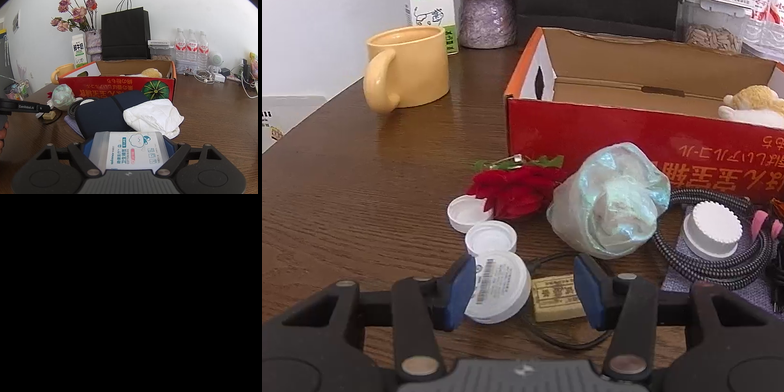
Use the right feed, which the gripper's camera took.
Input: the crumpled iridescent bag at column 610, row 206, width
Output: 6 cm
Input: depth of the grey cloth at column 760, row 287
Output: 17 cm
